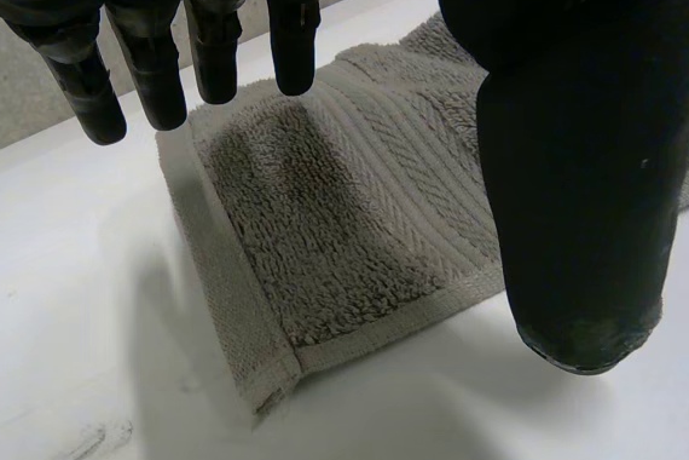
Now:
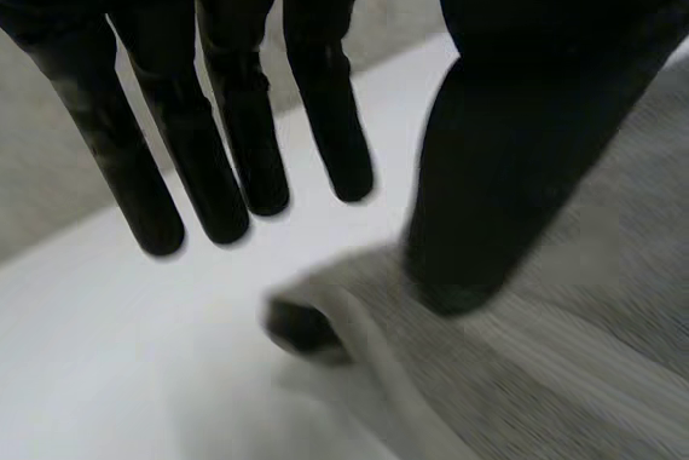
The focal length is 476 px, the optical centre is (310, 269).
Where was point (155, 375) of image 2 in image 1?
[75, 243]
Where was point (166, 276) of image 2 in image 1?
[122, 155]
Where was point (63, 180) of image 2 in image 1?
[33, 74]
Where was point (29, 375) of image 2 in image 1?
out of view
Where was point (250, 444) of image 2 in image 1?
[170, 307]
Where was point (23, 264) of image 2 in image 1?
out of view
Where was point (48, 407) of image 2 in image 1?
out of view
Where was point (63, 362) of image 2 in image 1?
out of view
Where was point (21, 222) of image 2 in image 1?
out of view
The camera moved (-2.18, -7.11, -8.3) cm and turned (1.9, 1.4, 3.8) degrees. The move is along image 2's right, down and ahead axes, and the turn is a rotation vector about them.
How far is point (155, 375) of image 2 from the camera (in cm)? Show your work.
Match in image 1: (75, 243)
Lens distortion: small
Without the rotation = (75, 243) rotated by (-1.9, -1.4, -3.8) degrees = (60, 275)
Parallax in y = 275 - 375 = -100 px
Pixels from centre = 275 - 269 = 6 px
Depth = (focal length * move down - pixels from centre * move ahead) / parallax = (476 * (-7.11) - 6 * (-8.3)) / (-100) = (-3384.36 - (-49.8)) / (-100) = -3334.56 / (-100) = 33.3 cm
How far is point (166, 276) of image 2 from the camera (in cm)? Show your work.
Match in image 1: (122, 155)
Lens distortion: small
Without the rotation = (122, 155) rotated by (-1.9, -1.4, -3.8) degrees = (103, 184)
Parallax in y = 184 - 276 = -92 px
Pixels from centre = 184 - 269 = -85 px
Depth = (focal length * move down - pixels from centre * move ahead) / parallax = (476 * (-7.11) - (-85) * (-8.3)) / (-92) = (-3384.36 - 705.5) / (-92) = -4089.86 / (-92) = 44.5 cm
